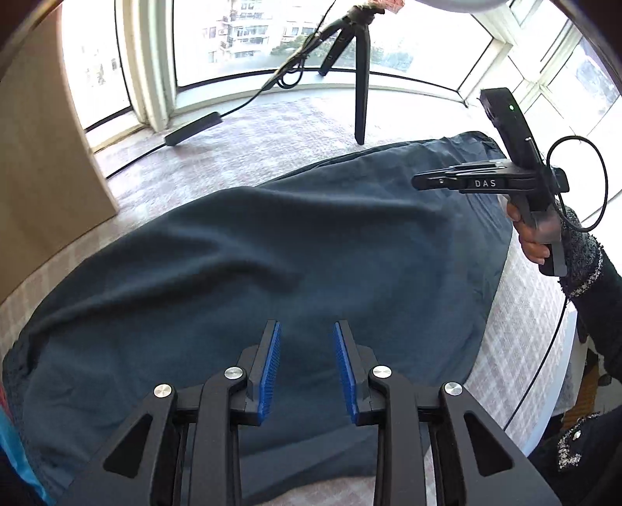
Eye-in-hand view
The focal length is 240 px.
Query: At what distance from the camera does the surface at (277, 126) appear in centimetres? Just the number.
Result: 26.1
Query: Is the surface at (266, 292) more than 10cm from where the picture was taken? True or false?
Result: true
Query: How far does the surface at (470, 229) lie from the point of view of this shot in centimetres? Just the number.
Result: 26.8
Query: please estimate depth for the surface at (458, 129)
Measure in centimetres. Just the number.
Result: 41.3
